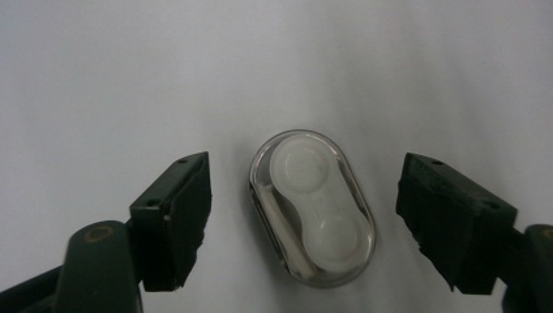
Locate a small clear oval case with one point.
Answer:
(313, 209)

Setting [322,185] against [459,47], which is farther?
[459,47]

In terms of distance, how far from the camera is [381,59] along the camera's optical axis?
0.433ft

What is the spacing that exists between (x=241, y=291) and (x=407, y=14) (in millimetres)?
150

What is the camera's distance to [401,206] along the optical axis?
0.097 m

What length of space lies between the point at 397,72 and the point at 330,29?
0.122 ft

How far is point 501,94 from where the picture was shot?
131mm

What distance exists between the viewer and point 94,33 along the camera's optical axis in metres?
0.133

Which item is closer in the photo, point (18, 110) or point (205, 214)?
point (205, 214)

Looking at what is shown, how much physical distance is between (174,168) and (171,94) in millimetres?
62

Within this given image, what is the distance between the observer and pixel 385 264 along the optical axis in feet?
0.422

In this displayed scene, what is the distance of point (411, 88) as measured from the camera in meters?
0.131

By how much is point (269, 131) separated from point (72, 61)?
0.323ft

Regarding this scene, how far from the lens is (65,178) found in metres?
0.130

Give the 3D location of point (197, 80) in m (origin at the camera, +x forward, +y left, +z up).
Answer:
(0.132, 0.037, 0.035)

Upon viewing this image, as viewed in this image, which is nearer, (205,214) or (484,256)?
(484,256)

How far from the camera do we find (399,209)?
0.322 ft

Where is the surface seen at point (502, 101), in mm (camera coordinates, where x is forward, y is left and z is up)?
(131, -105, 26)
